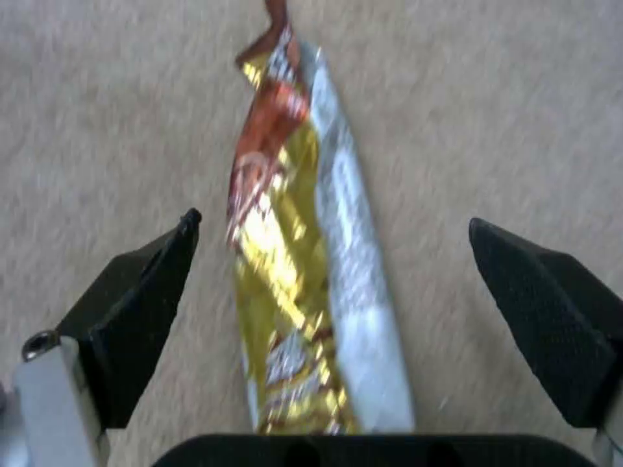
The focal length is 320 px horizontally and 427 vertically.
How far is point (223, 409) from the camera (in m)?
0.147
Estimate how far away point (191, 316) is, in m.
0.160
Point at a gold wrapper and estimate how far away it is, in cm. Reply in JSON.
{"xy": [297, 396], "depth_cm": 12.8}
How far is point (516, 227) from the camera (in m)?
0.184
